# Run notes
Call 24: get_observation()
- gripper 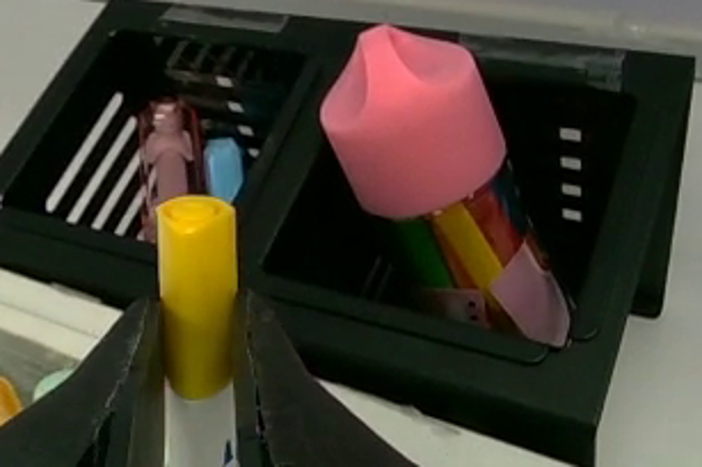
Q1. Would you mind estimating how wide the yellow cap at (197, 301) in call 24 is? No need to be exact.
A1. 11 millimetres

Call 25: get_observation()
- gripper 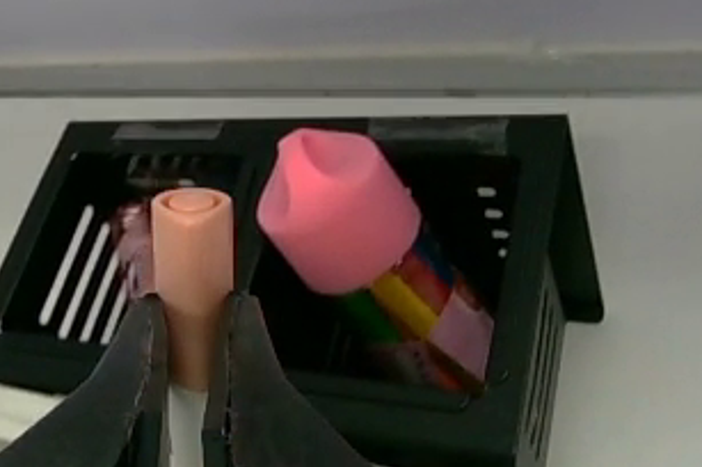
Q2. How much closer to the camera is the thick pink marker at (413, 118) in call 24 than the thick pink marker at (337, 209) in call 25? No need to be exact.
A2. 37 millimetres

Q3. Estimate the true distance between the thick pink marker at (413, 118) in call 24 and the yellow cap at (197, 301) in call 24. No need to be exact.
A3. 101 millimetres

